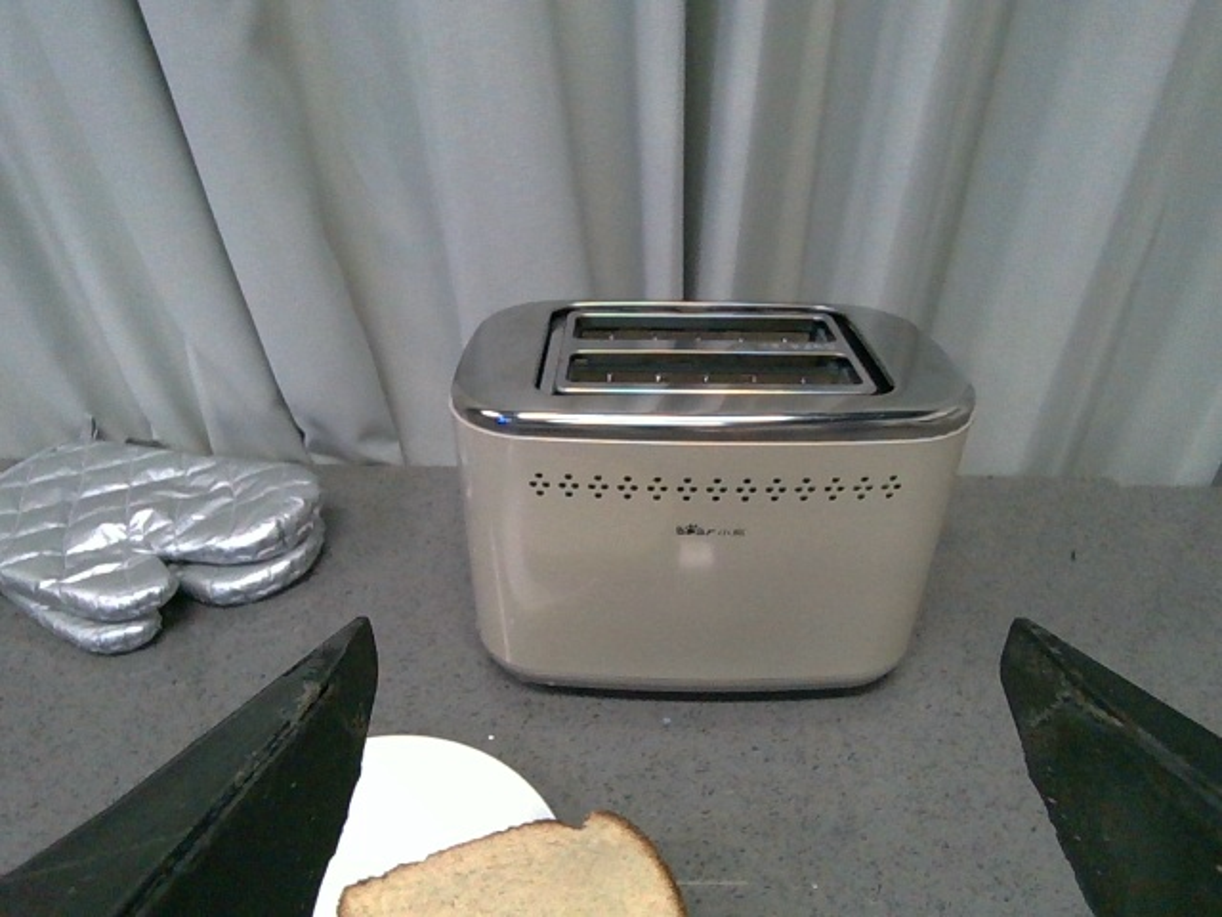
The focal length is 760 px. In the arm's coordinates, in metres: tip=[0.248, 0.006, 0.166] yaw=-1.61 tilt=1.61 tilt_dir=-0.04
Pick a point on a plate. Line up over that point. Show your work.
Plate: pixel (430, 793)
Going straight down, the gripper lands: below the image
Error right in the image: about -0.105 m
Error up in the image: about 0.177 m
Image right, in the arm's axes = (cos(yaw), sin(yaw)) = (cos(-1.61), sin(-1.61)) = (-0.039, -0.999)
Image up, in the arm's axes = (-sin(yaw), cos(yaw)) = (0.999, -0.039)
Move = error right * image right + error up * image up = -0.105 * (-0.039, -0.999) + 0.177 * (0.999, -0.039) = (0.181, 0.098) m
Target = tip + move = (0.248, 0.006) + (0.181, 0.098) = (0.429, 0.104) m
Distance to move = sqrt(0.181^2 + 0.098^2) = 0.206 m
Already lined up (within 0.02 m)? 0.206 >= 0.02, so no
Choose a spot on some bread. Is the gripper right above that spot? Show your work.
Bread: pixel (600, 868)
Going straight down, the gripper lands: below the image
Error right in the image: about -0.020 m
Error up in the image: about 0.121 m
Image right, in the arm's axes = (cos(yaw), sin(yaw)) = (cos(-1.61), sin(-1.61)) = (-0.039, -0.999)
Image up, in the arm's axes = (-sin(yaw), cos(yaw)) = (0.999, -0.039)
Move = error right * image right + error up * image up = -0.020 * (-0.039, -0.999) + 0.121 * (0.999, -0.039) = (0.122, 0.015) m
Target = tip + move = (0.248, 0.006) + (0.122, 0.015) = (0.370, 0.021) m
Distance to move = sqrt(0.122^2 + 0.015^2) = 0.123 m
Lined up (within 0.02 m)? 0.123 >= 0.02, so no
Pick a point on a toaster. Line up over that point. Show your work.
Toaster: pixel (707, 486)
Going straight down, the gripper lands: below the image
Error right in the image: about 0.032 m
Error up in the image: about 0.224 m
Image right, in the arm's axes = (cos(yaw), sin(yaw)) = (cos(-1.61), sin(-1.61)) = (-0.039, -0.999)
Image up, in the arm's axes = (-sin(yaw), cos(yaw)) = (0.999, -0.039)
Move = error right * image right + error up * image up = 0.032 * (-0.039, -0.999) + 0.224 * (0.999, -0.039) = (0.223, -0.041) m
Target = tip + move = (0.248, 0.006) + (0.223, -0.041) = (0.471, -0.035) m
Distance to move = sqrt(0.223^2 + (-0.041)^2) = 0.227 m
Already lined up (within 0.02 m)? 0.227 >= 0.02, so no
